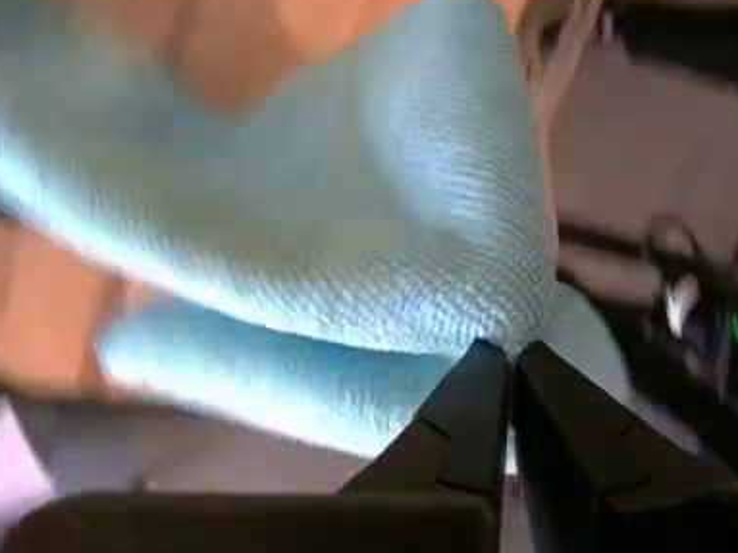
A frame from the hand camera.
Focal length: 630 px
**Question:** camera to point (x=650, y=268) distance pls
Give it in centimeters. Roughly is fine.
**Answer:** 51 centimeters from the camera.

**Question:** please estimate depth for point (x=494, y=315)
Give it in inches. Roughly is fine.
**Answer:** Point (x=494, y=315) sits about 4 inches away.

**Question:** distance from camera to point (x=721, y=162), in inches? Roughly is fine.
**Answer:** Its depth is about 62 inches.

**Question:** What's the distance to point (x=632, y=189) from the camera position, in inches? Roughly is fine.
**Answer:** Estimated at 60 inches.

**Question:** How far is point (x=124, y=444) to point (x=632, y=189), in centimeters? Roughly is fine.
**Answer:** It comes to 143 centimeters.

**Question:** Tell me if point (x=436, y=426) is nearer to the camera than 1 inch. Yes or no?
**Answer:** No.

